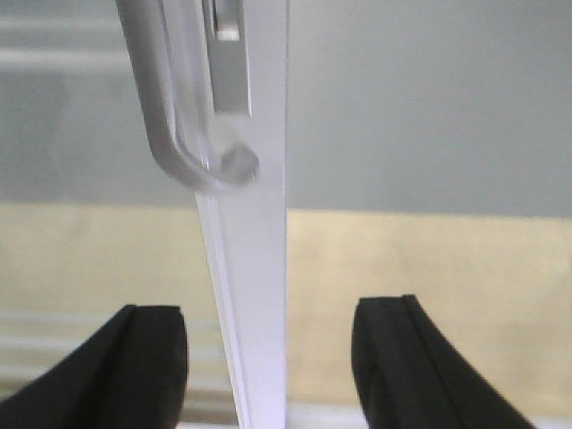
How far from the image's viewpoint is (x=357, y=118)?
1505 mm

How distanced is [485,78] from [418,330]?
156.1 centimetres

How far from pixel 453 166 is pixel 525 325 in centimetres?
47.4

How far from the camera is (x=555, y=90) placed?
1519 millimetres

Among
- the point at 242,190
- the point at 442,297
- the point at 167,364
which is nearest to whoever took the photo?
the point at 167,364

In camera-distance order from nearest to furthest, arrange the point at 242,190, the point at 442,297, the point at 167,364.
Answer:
the point at 167,364 → the point at 242,190 → the point at 442,297

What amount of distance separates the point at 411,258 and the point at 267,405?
569mm

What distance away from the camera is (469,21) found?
1.59 meters

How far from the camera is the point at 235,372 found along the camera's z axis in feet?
2.28

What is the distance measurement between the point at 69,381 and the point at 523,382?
1113 mm

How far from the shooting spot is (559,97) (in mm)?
1511

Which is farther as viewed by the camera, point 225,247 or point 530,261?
point 530,261

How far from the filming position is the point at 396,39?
1.60 metres

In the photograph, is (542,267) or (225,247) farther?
(542,267)

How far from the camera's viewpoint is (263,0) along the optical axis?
317mm

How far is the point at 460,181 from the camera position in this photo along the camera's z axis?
143.6cm

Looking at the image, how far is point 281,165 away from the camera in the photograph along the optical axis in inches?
16.48

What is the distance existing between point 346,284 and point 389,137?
48.1 cm

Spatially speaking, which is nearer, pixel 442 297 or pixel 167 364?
pixel 167 364

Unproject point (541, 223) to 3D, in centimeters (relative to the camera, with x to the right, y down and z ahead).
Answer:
(61.5, 2.1, 130.3)

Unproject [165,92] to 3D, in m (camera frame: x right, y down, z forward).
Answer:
(-0.073, -0.074, 0.316)

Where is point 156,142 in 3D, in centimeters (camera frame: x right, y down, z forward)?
(-8.2, -4.6, 33.5)

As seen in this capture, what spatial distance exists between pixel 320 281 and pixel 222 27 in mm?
922
